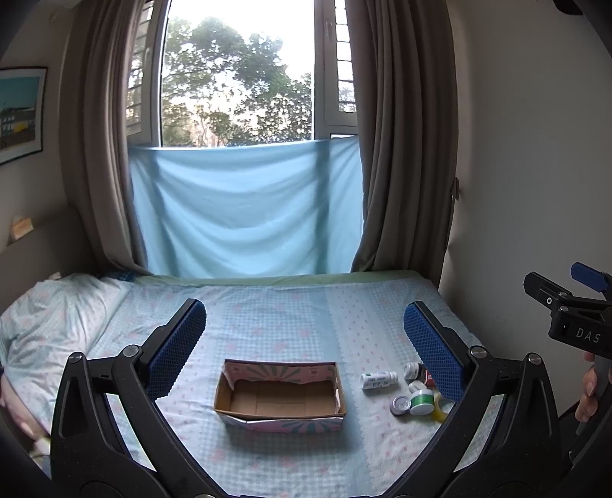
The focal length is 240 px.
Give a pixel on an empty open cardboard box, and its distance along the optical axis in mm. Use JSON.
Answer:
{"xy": [281, 395], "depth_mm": 557}

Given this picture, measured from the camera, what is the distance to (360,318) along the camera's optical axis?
2.776 feet

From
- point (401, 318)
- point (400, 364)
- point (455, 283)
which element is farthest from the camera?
point (455, 283)

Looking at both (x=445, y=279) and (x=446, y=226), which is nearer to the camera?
(x=446, y=226)

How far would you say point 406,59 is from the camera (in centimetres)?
74.7

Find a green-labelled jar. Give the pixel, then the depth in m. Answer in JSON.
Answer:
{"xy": [422, 402], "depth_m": 0.447}

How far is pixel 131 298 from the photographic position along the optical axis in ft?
2.88

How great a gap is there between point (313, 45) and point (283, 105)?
1.259ft

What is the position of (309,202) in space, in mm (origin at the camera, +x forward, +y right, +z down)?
(1212, 16, -165)

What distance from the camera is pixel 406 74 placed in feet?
2.55

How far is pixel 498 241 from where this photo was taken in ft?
2.38

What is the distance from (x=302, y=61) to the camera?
96.7cm

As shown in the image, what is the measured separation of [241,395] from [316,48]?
57.49 inches

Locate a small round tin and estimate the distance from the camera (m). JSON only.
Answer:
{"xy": [400, 405], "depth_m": 0.475}

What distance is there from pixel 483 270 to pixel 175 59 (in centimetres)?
186.7

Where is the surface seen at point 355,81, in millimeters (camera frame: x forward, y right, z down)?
(866, 216, -675)

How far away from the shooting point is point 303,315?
871 mm

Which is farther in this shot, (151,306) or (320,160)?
(320,160)

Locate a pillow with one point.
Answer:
(50,314)

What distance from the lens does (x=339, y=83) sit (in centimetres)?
100.6

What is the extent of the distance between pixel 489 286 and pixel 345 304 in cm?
64.7
